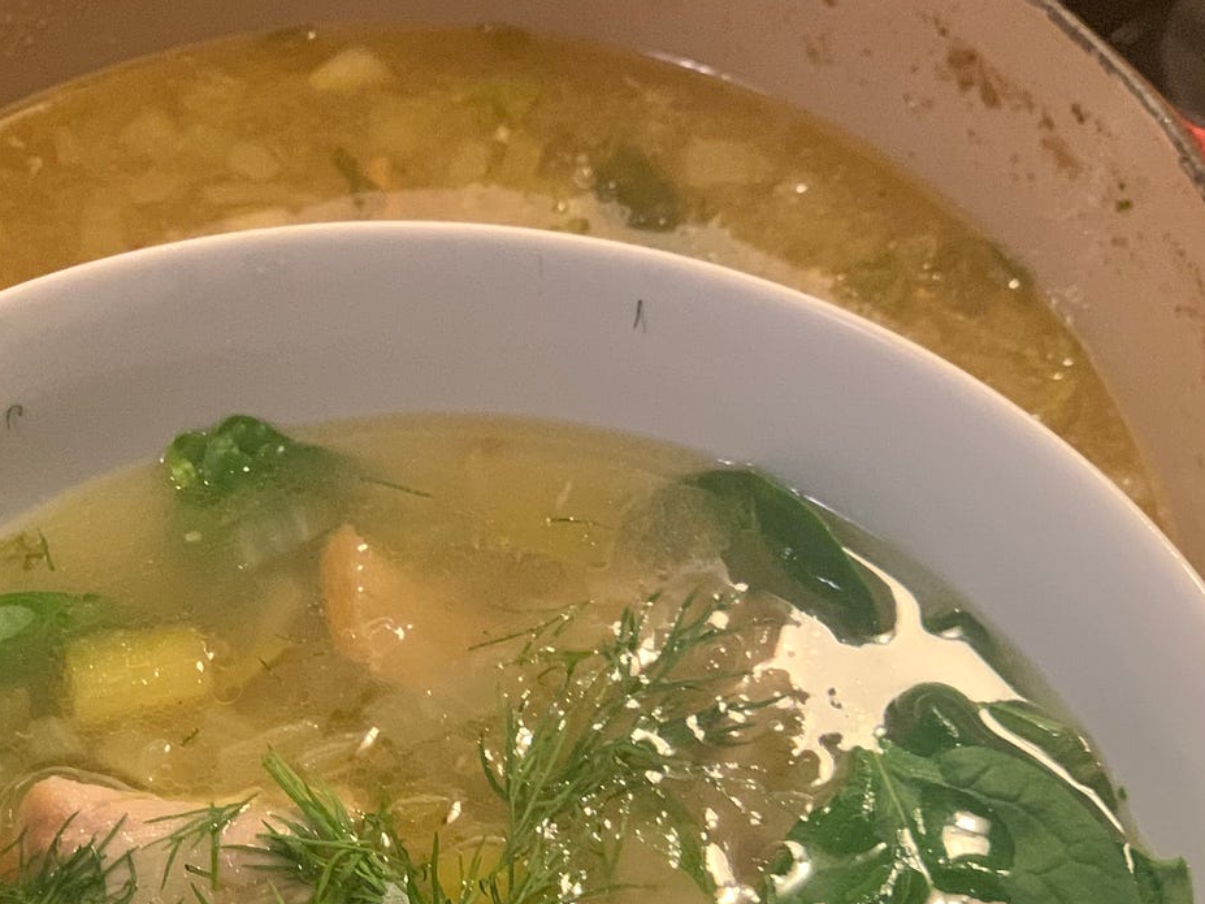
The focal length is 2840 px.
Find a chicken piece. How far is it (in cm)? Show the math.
Pixel: (154, 844)
Edge pixels: (20, 809), (280, 879)
Span in the image = sqrt((280 - 20)^2 + (879 - 809)^2) = 269 px
Actual span: about 3.0 cm
Depth = focal length * actual span / span in the image = 2840 * 3.0 / 269 = 31.7 cm
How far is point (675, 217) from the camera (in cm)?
41.0
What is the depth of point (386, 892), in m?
0.310
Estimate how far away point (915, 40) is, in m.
0.389
